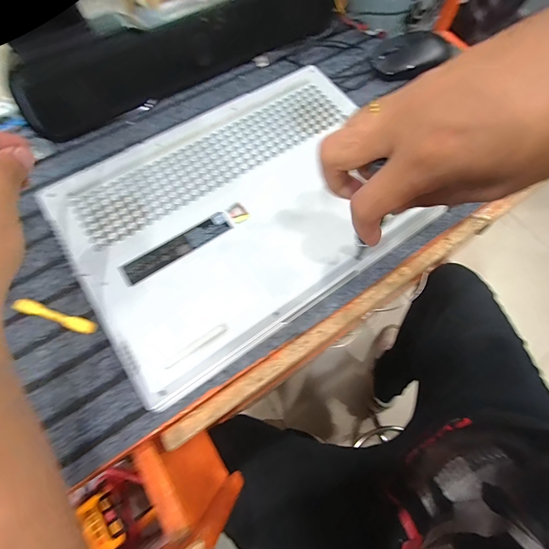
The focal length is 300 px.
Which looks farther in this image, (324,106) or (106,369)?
(324,106)

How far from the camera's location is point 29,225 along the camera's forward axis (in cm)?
33.1

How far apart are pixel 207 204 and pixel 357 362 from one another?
88.7cm

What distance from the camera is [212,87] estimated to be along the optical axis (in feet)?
1.327

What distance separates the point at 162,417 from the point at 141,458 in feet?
0.144

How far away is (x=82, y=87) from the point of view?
0.335m

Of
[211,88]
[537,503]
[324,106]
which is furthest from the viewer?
[211,88]

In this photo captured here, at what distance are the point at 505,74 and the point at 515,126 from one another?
0.023 m

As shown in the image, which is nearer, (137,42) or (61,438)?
(61,438)

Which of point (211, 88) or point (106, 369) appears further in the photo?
point (211, 88)

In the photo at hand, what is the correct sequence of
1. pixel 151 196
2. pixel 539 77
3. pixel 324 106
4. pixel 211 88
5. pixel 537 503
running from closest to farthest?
pixel 539 77, pixel 537 503, pixel 151 196, pixel 324 106, pixel 211 88

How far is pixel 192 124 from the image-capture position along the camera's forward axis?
1.139 feet

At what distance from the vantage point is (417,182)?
0.137 m

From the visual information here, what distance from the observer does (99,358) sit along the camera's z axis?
11.22 inches

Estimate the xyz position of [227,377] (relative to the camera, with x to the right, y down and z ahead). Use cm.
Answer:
(-4.1, 9.3, 27.5)

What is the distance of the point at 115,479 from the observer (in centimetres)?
34.1

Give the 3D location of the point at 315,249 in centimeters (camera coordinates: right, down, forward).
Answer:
(4.2, -2.5, 29.0)

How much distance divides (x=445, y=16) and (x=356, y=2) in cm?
13.3

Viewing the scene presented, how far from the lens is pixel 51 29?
0.320 metres

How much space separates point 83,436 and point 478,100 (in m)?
0.351

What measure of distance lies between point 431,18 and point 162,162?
0.444 m

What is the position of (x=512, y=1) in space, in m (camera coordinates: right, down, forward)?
(0.477, -0.545, 0.552)

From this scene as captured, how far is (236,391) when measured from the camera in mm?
276
